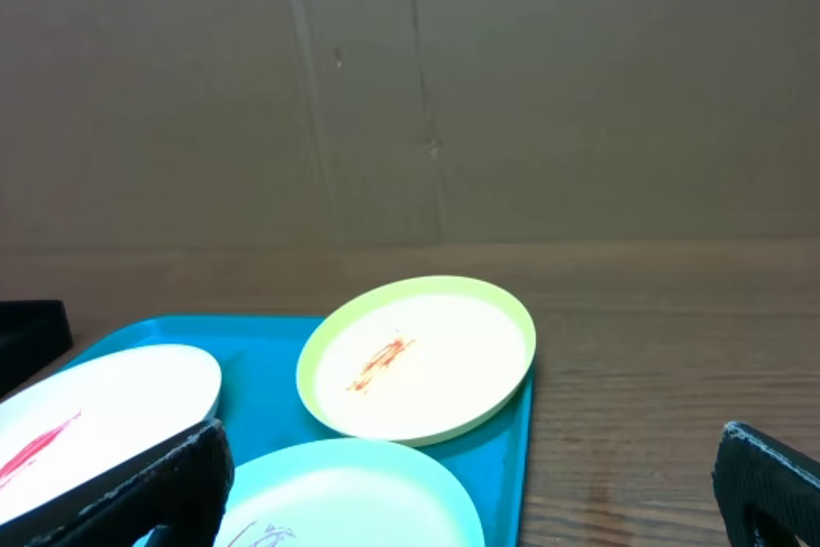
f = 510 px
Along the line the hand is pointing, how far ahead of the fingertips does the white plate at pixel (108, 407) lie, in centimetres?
24.5
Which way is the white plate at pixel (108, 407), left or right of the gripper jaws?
left
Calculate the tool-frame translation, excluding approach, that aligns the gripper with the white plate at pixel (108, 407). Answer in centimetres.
left by 29.3 and down by 20.1
